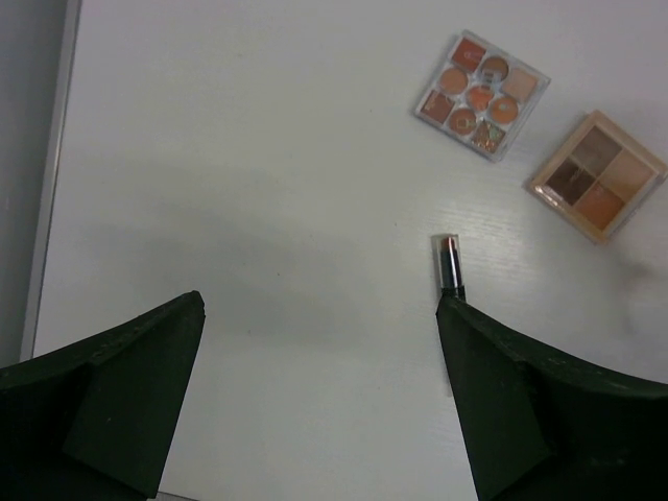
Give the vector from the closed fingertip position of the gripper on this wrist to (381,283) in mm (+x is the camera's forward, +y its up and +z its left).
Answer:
(154, -5, -39)

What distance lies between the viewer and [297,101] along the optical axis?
300 millimetres

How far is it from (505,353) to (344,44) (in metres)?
0.271

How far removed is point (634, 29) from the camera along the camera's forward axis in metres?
0.281

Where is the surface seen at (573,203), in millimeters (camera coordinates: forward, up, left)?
(286, 34, -166)

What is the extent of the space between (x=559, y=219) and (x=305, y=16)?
0.236 m

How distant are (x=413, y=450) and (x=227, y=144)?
270 millimetres

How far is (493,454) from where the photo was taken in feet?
0.316

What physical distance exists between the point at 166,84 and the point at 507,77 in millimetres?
250

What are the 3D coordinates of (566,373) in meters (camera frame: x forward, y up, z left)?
(0.075, -0.023, -0.042)

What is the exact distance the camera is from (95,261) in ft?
1.045

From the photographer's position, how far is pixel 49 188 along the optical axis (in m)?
0.333

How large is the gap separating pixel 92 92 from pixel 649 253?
16.90 inches

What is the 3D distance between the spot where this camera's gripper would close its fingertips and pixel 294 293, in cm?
16.2

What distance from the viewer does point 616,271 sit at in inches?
11.41

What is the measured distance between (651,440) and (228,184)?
293mm

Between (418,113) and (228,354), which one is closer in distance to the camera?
(418,113)

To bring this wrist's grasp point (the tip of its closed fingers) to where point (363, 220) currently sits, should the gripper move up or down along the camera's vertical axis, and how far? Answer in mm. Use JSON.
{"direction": "up", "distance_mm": 41}

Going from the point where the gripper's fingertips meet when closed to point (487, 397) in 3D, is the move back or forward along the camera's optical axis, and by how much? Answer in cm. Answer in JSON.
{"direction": "back", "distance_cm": 5.0}

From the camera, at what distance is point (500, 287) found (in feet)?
0.973

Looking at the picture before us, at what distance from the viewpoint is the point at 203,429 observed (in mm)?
320

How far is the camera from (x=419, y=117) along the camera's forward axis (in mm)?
293

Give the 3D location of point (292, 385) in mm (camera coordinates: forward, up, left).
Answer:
(312, -103, 35)

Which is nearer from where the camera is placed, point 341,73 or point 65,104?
point 341,73

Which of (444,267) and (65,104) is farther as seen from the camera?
(65,104)
